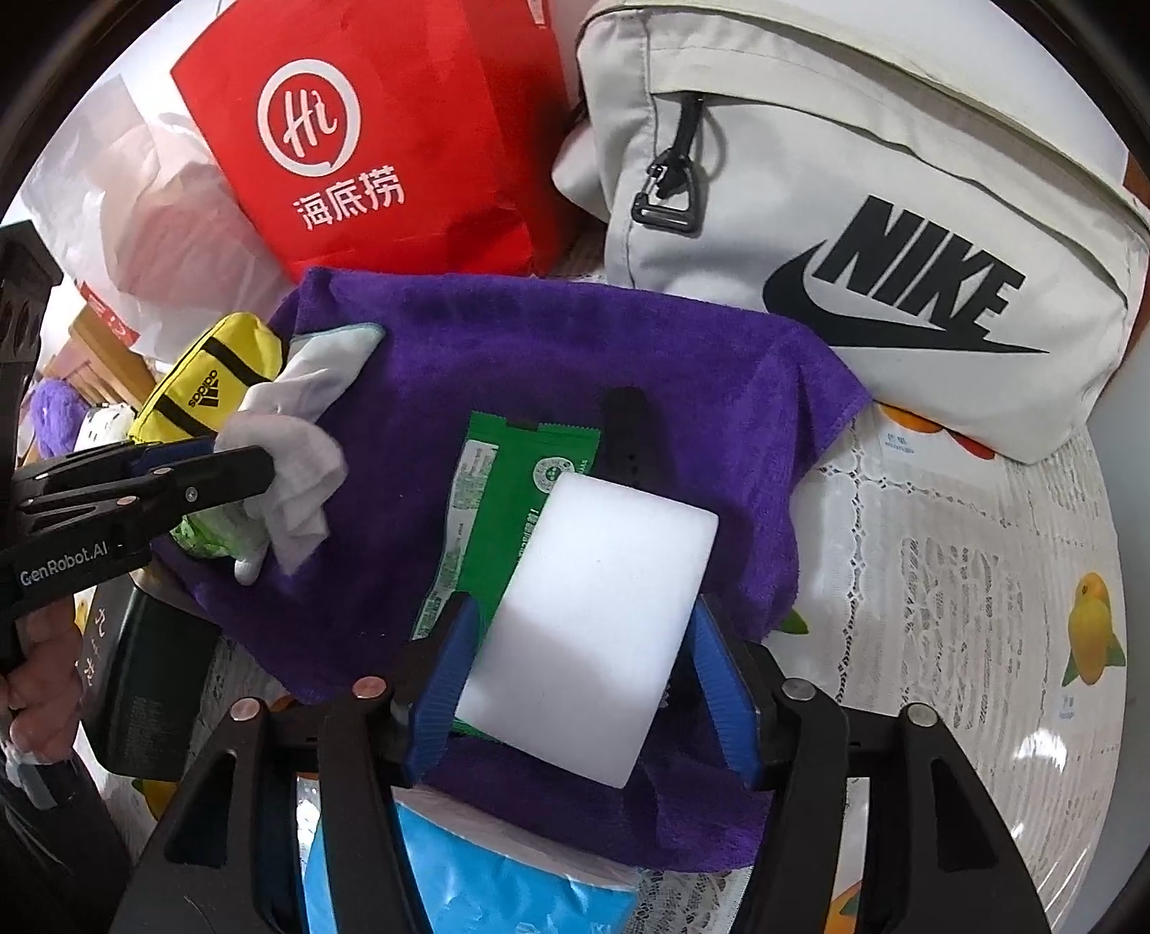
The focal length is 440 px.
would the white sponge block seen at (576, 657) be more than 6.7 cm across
no
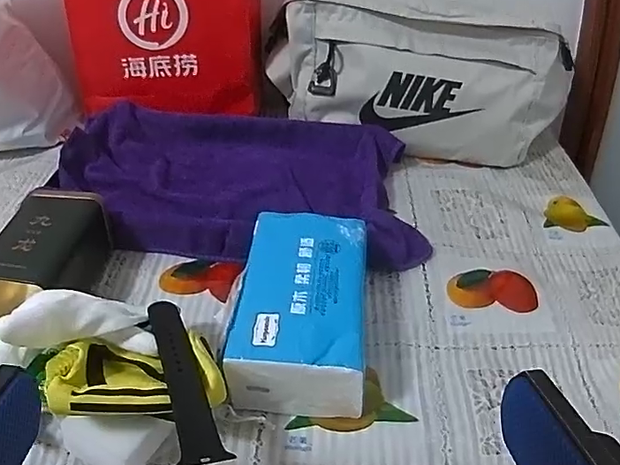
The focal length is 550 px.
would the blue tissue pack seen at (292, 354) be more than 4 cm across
yes
